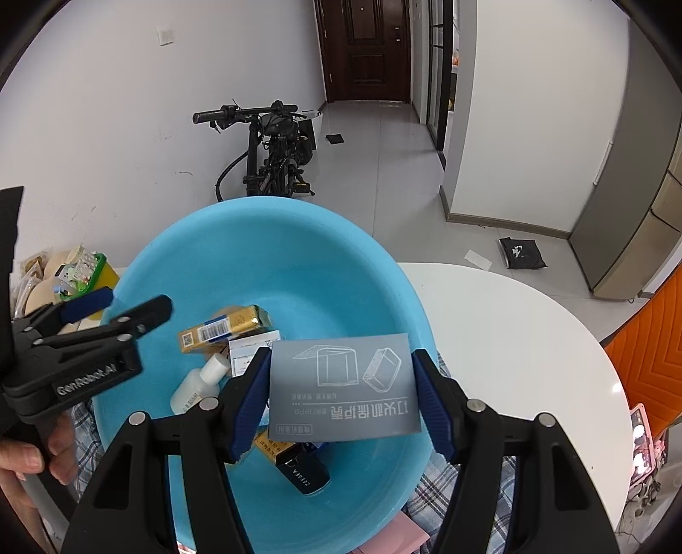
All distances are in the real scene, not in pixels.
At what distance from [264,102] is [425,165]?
134.8 centimetres

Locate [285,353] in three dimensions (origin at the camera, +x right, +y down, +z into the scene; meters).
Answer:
(-0.024, 0.029, 0.110)

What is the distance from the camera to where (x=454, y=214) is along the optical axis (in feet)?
4.71

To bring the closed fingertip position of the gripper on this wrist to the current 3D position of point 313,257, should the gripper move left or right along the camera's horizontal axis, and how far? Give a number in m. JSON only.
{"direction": "left", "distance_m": 0.023}

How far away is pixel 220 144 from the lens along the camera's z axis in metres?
1.16

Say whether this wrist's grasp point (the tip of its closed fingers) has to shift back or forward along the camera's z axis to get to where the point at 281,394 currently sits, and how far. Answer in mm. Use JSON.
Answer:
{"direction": "back", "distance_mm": 29}

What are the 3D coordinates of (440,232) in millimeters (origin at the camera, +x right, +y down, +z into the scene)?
(588, -313, 1429)

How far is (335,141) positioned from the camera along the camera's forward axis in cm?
226.0

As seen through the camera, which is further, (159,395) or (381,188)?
(381,188)

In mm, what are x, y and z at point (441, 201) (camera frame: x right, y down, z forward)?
(680, -560, 1592)

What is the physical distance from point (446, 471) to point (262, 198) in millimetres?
299

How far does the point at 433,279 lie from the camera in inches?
13.87

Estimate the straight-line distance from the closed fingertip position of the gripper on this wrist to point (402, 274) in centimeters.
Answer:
7.2

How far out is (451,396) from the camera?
0.255ft

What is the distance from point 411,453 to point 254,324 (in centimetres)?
16.1

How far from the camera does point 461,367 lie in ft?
0.90

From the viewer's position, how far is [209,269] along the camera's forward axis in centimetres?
24.8

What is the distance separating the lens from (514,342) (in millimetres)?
281

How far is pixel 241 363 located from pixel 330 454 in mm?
122

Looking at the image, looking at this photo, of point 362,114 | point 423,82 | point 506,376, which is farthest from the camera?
point 362,114

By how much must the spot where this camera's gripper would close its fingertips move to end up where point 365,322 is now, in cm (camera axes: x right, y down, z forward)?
(1.9, -0.7, 7.9)

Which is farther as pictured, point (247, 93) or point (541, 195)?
point (247, 93)

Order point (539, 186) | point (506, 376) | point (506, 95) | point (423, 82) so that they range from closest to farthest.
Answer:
point (506, 376), point (506, 95), point (539, 186), point (423, 82)

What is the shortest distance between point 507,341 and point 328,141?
8.162 feet

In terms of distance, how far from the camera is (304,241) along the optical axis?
0.21 metres

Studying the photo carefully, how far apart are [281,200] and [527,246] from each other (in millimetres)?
1574

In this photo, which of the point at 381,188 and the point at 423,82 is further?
the point at 423,82
